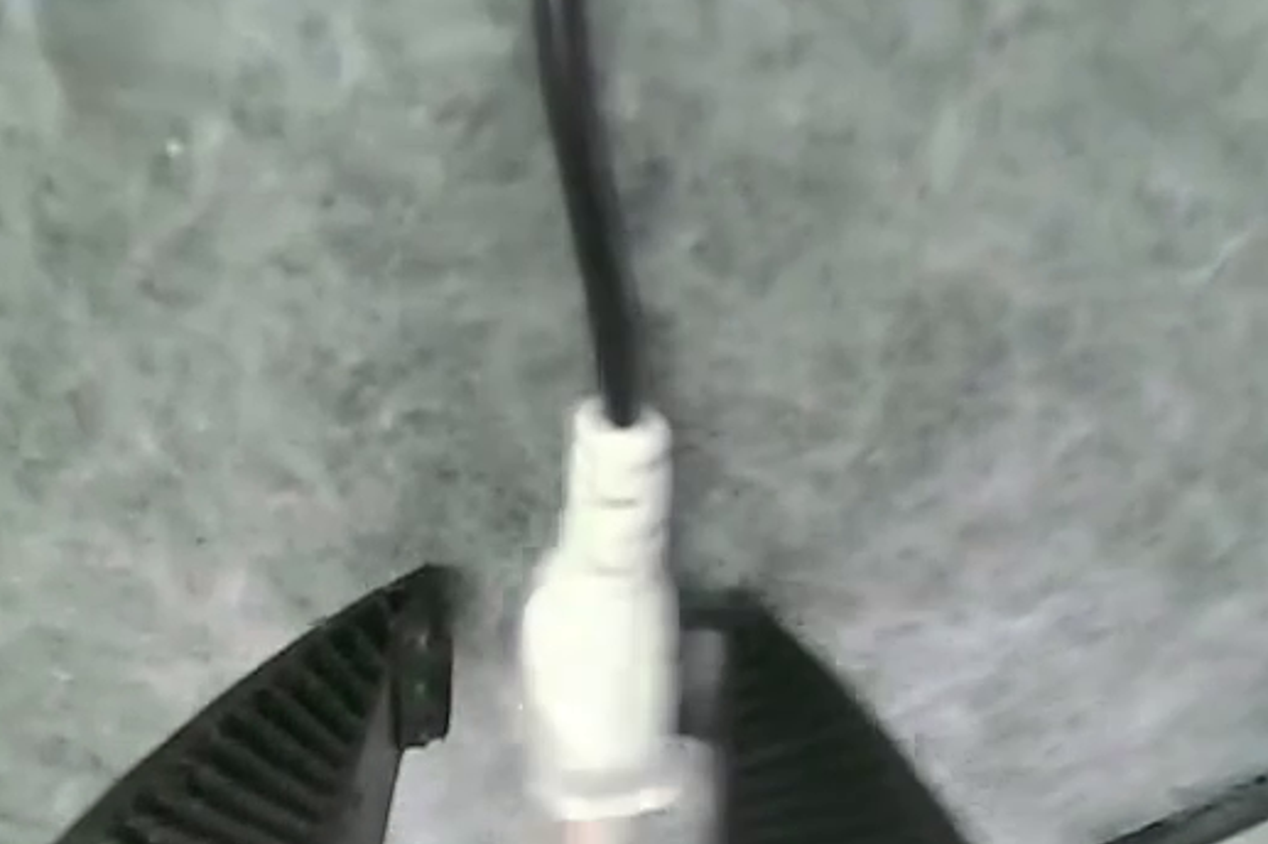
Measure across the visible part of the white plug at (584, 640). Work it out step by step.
Actual size ≈ 1.7 cm
Endpoints: (521, 640), (678, 640)
Apparent size = 678 - 521 = 157 px
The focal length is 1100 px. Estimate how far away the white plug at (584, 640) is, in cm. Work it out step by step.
Distance from the camera = focal length × actual size / apparent size = 1100 × 1.7 / 157 = 11.9 cm
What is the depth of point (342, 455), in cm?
11.0
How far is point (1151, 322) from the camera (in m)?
0.103
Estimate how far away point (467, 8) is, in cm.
8.6
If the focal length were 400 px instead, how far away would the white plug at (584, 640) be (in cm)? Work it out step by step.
Distance from the camera = focal length × actual size / apparent size = 400 × 1.7 / 157 = 4.3 cm
